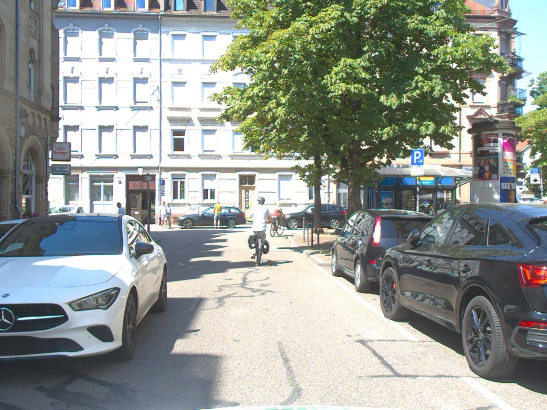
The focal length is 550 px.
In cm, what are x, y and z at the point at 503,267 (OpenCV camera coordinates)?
(210, 54, 502)

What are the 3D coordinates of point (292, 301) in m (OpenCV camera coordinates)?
(0.32, 1.56, 9.37)

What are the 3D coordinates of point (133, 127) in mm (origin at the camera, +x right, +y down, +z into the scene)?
(-10916, -5706, 42987)

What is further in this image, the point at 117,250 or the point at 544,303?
the point at 117,250

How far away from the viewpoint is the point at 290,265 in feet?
50.6

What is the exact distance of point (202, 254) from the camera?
61.2 ft

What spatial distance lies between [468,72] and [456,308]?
443 inches

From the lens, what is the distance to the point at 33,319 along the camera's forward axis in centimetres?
471

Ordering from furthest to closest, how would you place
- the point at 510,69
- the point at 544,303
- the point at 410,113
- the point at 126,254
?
the point at 410,113
the point at 510,69
the point at 126,254
the point at 544,303

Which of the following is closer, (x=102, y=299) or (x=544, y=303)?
(x=544, y=303)

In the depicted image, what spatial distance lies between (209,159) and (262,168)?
4227 millimetres

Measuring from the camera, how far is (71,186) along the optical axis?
142 ft

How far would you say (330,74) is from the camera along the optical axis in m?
15.1

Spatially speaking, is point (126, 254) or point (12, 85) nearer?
point (126, 254)

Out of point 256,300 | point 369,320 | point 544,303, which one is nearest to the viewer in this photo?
point 544,303

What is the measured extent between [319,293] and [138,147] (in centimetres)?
3534

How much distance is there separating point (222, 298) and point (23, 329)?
5049 millimetres

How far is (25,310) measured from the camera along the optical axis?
4.81 meters

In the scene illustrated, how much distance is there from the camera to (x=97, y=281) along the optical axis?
16.8 feet

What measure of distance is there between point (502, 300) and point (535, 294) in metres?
0.35

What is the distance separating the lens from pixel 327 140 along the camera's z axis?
1768cm

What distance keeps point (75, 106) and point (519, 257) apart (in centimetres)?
4224

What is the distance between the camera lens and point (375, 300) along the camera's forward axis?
966 cm
